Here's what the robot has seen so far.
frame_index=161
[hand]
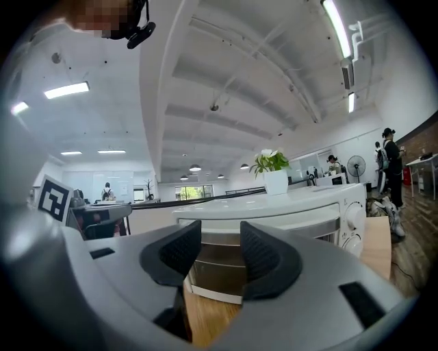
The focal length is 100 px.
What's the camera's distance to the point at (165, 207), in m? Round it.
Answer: About 0.7 metres.
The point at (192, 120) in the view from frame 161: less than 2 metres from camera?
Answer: No.
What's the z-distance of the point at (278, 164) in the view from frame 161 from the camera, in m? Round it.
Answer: About 0.3 metres.
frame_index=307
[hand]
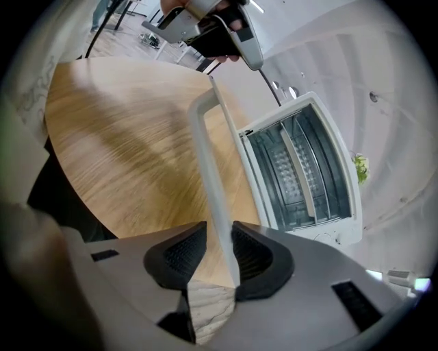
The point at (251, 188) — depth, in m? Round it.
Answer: About 0.3 metres.
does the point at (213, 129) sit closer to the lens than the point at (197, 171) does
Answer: No.
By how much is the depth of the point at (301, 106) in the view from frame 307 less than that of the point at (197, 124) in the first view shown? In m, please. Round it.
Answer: 3.7 metres.
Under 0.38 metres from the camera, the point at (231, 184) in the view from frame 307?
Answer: Yes.
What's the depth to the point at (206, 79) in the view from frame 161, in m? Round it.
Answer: About 2.0 metres.
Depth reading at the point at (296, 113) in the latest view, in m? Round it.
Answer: About 0.2 metres.
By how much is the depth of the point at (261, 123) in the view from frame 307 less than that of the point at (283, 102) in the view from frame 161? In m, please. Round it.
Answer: 2.6 metres.
